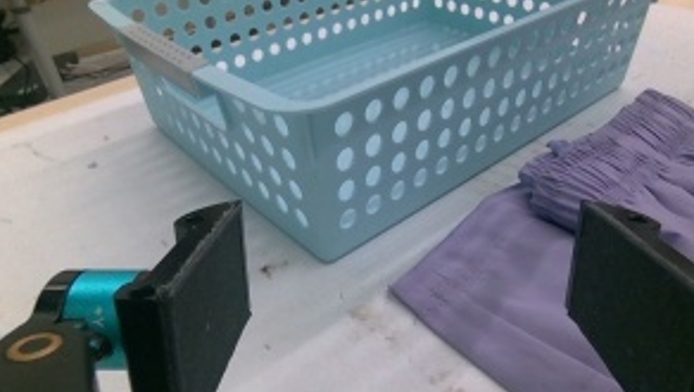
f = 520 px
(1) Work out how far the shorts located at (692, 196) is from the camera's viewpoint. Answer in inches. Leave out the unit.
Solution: 9.2
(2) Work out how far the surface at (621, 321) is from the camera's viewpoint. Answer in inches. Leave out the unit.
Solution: 3.5
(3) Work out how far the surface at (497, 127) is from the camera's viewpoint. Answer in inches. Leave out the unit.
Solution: 10.9
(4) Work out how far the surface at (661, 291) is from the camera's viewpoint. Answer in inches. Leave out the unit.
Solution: 3.1
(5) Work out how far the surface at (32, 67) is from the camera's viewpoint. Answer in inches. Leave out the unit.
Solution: 84.5
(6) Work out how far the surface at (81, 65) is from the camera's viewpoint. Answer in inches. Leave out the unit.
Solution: 88.3
